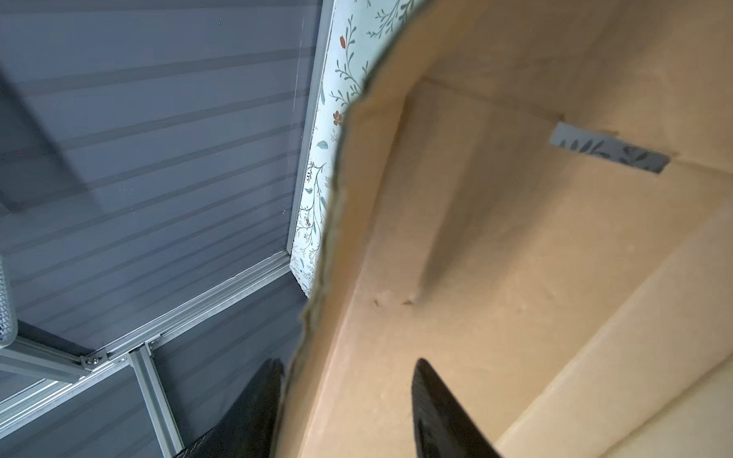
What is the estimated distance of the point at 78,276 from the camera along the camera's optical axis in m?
0.359

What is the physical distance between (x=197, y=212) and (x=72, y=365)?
0.366 m

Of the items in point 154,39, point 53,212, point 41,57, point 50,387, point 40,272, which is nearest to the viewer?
point 41,57

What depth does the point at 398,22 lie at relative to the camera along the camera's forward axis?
8.92 inches

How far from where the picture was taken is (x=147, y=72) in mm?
239

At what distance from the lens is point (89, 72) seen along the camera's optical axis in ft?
0.691

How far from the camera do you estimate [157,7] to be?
8.27 inches

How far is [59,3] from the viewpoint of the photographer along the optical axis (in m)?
0.172

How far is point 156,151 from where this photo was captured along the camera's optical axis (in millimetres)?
302

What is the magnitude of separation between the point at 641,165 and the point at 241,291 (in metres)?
0.744

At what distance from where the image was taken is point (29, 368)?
387mm

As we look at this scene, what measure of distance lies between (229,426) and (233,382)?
2.185 ft

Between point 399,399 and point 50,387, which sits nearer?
point 399,399

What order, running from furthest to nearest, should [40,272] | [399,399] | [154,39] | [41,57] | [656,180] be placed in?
[40,272] > [154,39] > [41,57] > [399,399] > [656,180]

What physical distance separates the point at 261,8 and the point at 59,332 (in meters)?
0.566

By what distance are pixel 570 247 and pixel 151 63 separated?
1.126 ft

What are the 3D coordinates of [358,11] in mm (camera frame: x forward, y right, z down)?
(249, -8, -192)

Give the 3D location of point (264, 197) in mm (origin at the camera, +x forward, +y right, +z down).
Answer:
(517, -200, -57)

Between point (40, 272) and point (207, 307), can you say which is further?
point (207, 307)

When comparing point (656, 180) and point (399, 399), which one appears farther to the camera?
point (399, 399)

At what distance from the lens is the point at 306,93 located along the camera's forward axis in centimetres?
39.0

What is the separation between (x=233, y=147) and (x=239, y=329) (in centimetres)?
46.0

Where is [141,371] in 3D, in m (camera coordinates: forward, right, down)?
(0.545, -0.468, 0.278)
